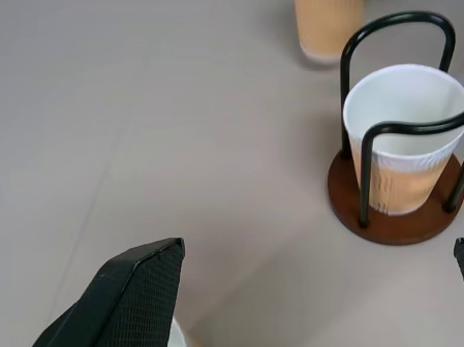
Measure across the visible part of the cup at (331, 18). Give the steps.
Actual span ≈ 5.5 cm
Opposite edges: (297, 18), (363, 18)
Span in pixels = 363 - 297 = 66 px
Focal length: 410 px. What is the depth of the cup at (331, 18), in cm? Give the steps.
Distance from the camera = focal length · actual span / span in pixels = 410 · 5.5 / 66 = 34.2 cm
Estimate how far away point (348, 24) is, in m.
0.33
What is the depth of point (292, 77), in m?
0.40
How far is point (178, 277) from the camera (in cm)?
10.1
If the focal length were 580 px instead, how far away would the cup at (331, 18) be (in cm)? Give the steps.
Distance from the camera = focal length · actual span / span in pixels = 580 · 5.5 / 66 = 48.3 cm
